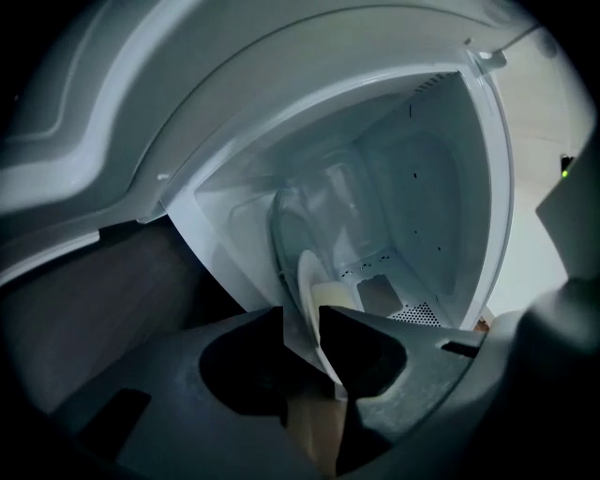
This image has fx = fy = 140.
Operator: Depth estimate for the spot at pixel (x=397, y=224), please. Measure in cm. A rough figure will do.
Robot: Roughly 26 cm.
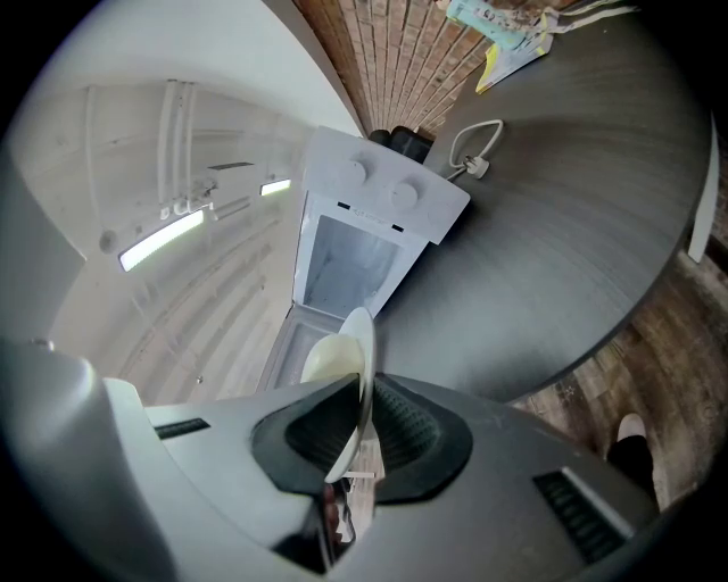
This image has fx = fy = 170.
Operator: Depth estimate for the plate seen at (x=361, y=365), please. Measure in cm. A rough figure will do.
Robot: Roughly 12 cm.
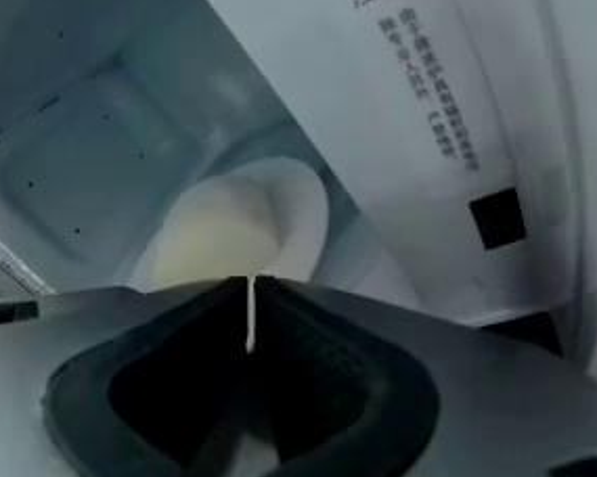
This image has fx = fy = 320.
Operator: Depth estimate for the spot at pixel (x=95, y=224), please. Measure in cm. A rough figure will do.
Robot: Roughly 28 cm.
